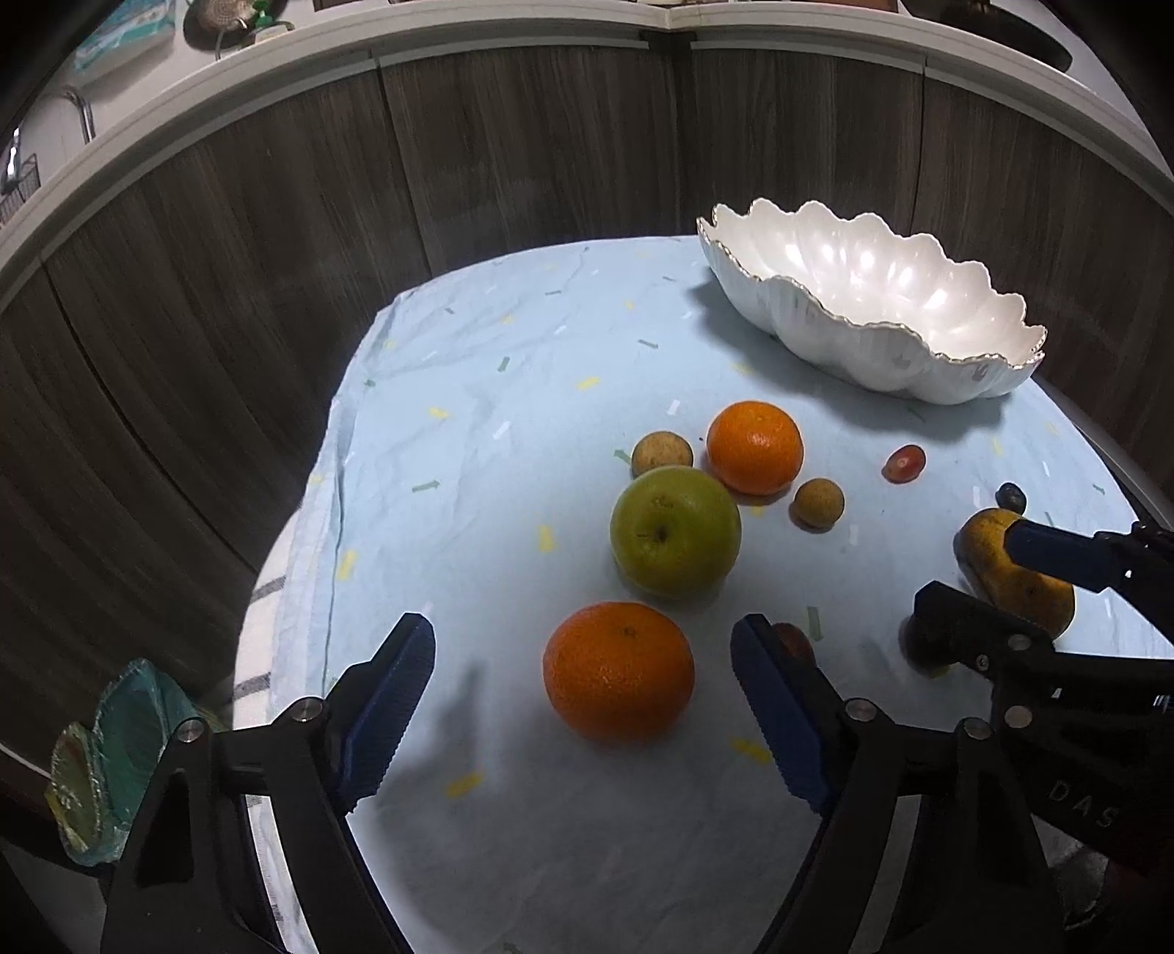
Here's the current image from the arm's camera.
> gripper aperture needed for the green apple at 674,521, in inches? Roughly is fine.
2
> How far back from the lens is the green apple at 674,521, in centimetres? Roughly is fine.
15
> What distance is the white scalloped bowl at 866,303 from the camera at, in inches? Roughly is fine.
12
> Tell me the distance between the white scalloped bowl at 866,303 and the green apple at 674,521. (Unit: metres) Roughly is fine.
0.33
